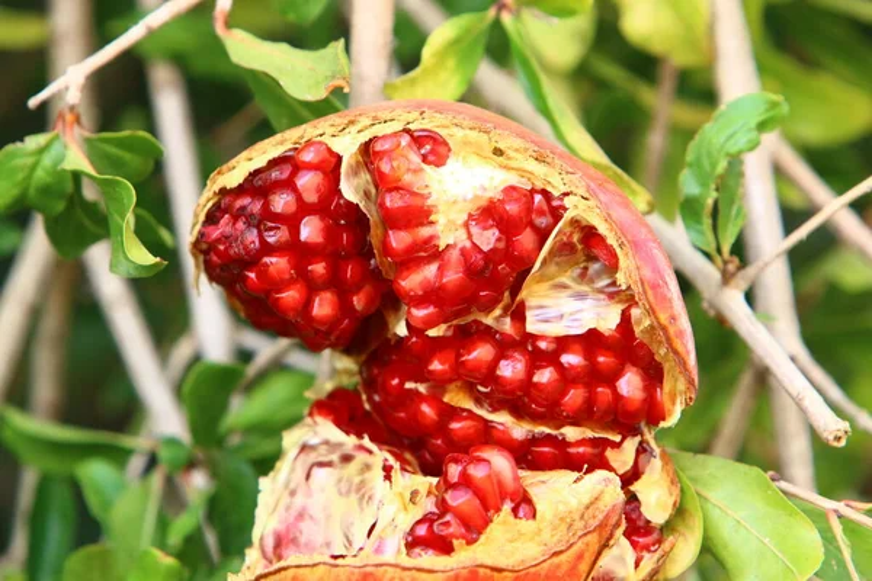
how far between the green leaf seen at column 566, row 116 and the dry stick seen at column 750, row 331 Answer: ~6.0 cm
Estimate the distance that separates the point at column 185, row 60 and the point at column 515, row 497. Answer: ~19.9 cm
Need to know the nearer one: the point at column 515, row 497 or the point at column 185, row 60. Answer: the point at column 515, row 497
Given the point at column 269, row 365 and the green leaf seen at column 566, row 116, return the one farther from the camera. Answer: the point at column 269, row 365
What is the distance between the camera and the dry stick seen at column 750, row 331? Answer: ~32.3 cm
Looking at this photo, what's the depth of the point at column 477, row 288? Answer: ~32.0 cm
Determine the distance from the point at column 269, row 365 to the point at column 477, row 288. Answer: ~10.3 cm
